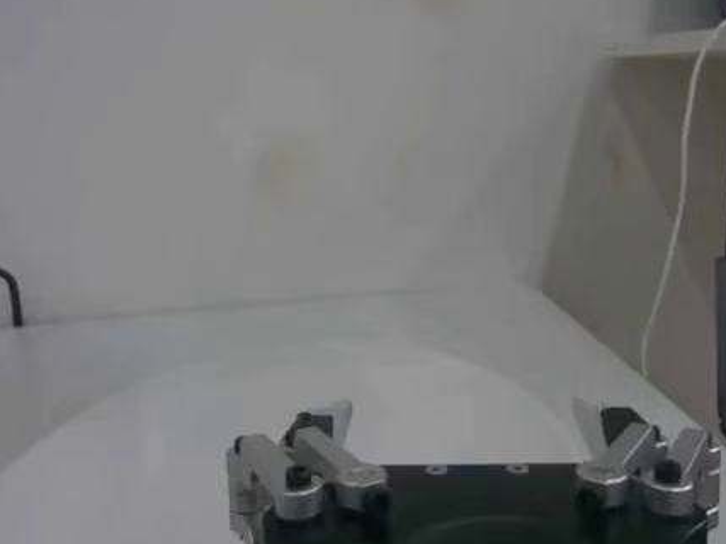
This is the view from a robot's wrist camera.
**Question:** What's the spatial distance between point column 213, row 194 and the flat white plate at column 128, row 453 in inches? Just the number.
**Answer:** 10.7

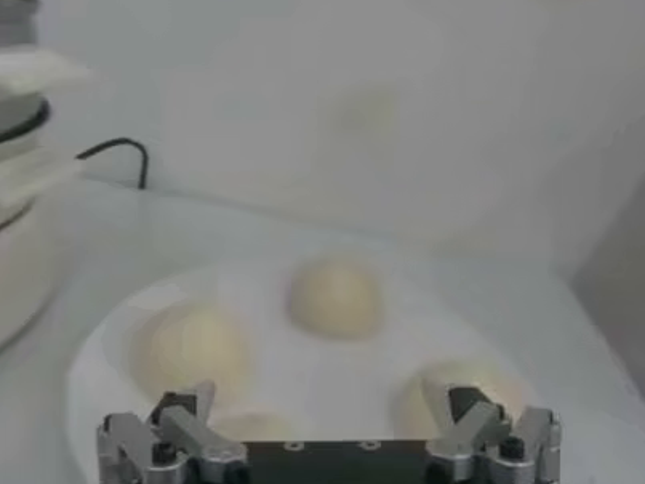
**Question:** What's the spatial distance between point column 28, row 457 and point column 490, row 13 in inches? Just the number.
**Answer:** 20.8

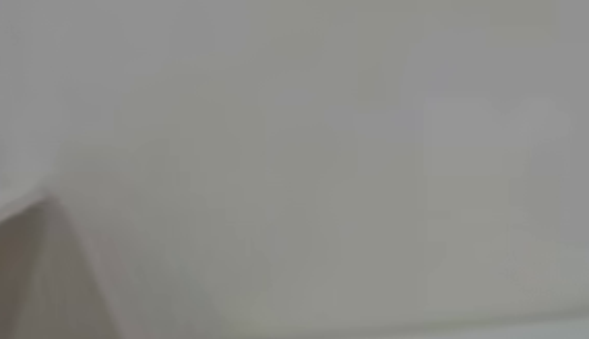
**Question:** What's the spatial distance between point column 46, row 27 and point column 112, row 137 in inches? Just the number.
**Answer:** 4.6

